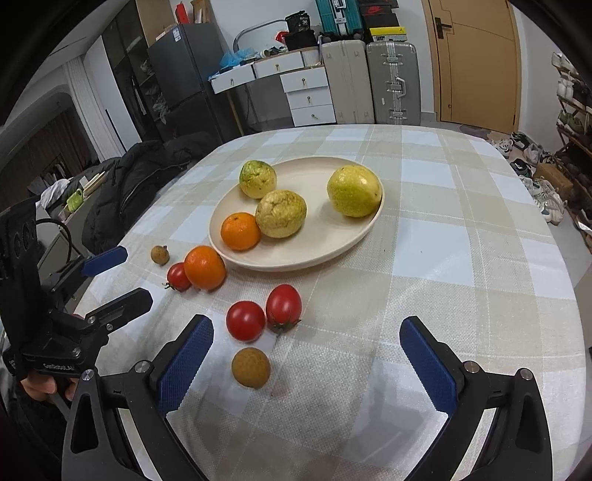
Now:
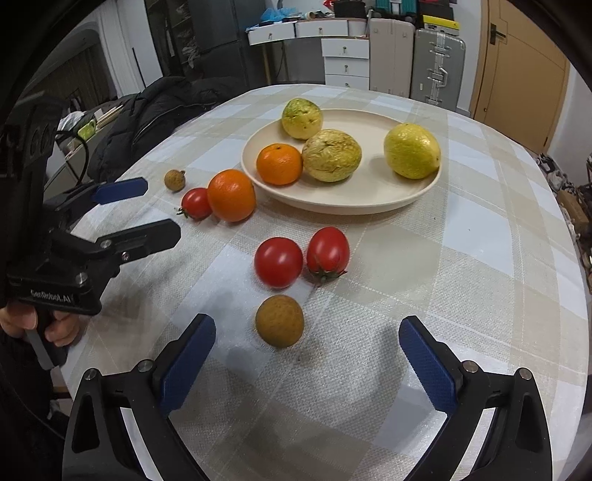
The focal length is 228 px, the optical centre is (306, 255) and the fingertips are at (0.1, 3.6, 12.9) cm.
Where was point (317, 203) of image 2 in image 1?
[270, 266]
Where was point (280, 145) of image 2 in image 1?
[237, 215]
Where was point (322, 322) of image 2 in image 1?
[286, 363]
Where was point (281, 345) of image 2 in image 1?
[254, 386]
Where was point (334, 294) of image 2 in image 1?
[295, 339]
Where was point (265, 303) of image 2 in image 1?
[236, 355]
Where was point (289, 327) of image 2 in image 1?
[255, 372]
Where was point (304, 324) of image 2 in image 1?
[271, 367]
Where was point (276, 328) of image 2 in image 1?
[245, 374]
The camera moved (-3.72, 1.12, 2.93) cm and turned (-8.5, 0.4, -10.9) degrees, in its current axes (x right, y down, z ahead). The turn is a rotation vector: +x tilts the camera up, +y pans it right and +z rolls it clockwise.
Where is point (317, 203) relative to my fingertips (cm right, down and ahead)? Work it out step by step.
Match in image 1: (270, 266)
Lens distortion: small
Without the rotation = (270, 266) rotated by (8.5, -0.4, 10.9) degrees = (270, 225)
Shift in x = 270 − 317 = -47 px
Pixels from centre = 270 − 306 = -36 px
Depth = (focal length × move right − pixels from centre × move ahead) / shift = (228 × (-3.72) − (-36) × 2.93) / (-47) = (-848.16 − (-105.48)) / (-47) = -742.68 / (-47) = 15.8 cm
Right of the camera = (x − centre x) × depth / focal length = (317 − 306) × 15.8 / 228 = 0.8 cm
Down from the camera = (y − centre y) × depth / focal length = (203 − 255) × 15.8 / 228 = -3.6 cm
Offset = (right, down, depth) − fingertips = (0.8, -3.6, 15.8) − (0.1, 3.6, 12.9) = (0.7, -7.2, 2.9) cm
Between the fingers? no
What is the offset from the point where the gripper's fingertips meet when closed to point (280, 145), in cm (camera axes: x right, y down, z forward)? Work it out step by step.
Match in image 1: (237, 215)
Lens distortion: small
Without the rotation = (237, 215) rotated by (8.5, -0.4, 10.9) degrees = (245, 166)
Shift in x = 245 − 280 = -35 px
Pixels from centre = 245 − 306 = -61 px
Depth = (focal length × move right − pixels from centre × move ahead) / shift = (228 × (-3.72) − (-61) × 2.93) / (-35) = (-848.16 − (-178.73)) / (-35) = -669.43 / (-35) = 19.1 cm
Right of the camera ≈ -2.4 cm
Down from the camera ≈ -10.1 cm
Offset = (right, down, depth) − fingertips = (-2.4, -10.1, 19.1) − (0.1, 3.6, 12.9) = (-2.5, -13.7, 6.2) cm
Between the fingers? no
